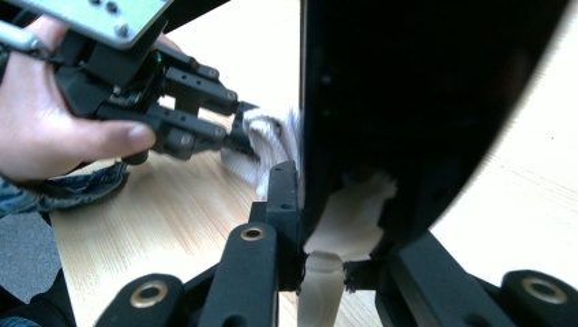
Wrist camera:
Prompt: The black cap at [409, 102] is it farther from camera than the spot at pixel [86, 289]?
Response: nope

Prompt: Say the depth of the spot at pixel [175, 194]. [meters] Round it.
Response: 0.26 m

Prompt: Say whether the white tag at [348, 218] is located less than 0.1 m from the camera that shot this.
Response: yep

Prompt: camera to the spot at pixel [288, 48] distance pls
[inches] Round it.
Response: 15 in

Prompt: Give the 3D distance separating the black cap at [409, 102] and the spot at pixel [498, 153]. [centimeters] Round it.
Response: 23 cm

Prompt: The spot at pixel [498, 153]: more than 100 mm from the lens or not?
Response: yep

